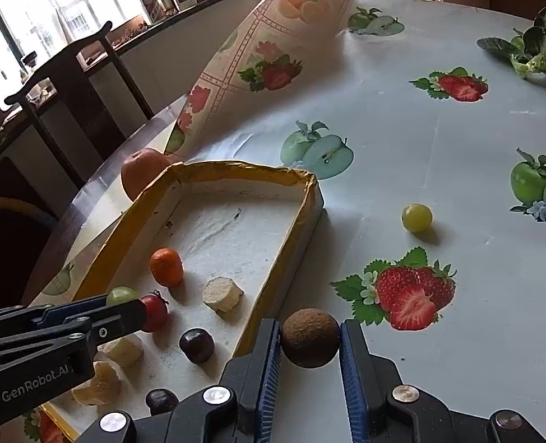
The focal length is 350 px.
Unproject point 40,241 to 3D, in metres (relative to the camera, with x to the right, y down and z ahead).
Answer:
(-0.915, 0.061, 1.126)

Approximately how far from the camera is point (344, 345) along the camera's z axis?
0.327ft

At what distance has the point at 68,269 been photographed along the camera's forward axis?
1.195ft

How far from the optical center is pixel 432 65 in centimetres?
37.6

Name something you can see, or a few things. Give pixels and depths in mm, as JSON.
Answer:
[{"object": "tray", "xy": [298, 247], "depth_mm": 283}, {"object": "brown round fruit", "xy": [310, 337], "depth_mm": 110}]

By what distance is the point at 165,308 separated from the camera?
290 mm

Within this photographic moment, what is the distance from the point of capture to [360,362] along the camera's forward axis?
0.285 ft

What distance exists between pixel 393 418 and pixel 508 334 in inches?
7.28

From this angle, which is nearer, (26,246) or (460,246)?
(460,246)

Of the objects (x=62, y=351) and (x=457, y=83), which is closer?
(x=62, y=351)

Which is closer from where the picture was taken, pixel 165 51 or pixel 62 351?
pixel 62 351

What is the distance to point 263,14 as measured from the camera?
0.459 meters

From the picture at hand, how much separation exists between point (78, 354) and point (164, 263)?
193 mm

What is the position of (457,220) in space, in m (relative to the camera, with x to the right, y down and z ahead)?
(0.158, -0.002, 0.267)

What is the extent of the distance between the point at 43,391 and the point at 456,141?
0.374m

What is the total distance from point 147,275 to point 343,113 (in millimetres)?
285

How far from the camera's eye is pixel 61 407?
0.260m

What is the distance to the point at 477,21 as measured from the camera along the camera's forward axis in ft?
1.272
